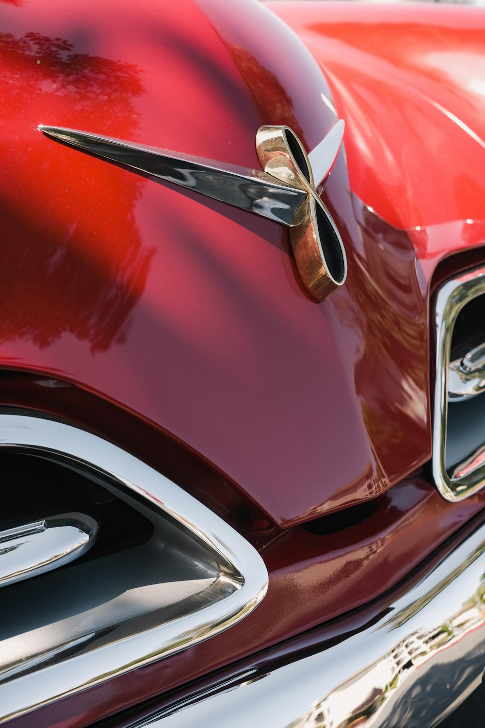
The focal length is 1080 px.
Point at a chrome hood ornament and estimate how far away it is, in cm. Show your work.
Location: (250, 189)
Endpoints: (40, 126), (339, 235)
Apparent size = √((339 − 40)² + (235 − 126)²) = 318 px
Real size ≈ 21.4 cm
Distance = focal length × real size / apparent size = 1080 × 21.4 / 318 = 72.7 cm
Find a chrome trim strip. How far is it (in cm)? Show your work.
Location: (193, 173)
Endpoints: (39, 126), (298, 205)
Apparent size = √((298 − 39)² + (205 − 126)²) = 271 px
Real size ≈ 17.6 cm
Distance = focal length × real size / apparent size = 1080 × 17.6 / 271 = 70.1 cm
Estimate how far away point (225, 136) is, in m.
0.73
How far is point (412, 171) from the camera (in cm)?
90.1
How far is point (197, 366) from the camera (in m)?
0.68
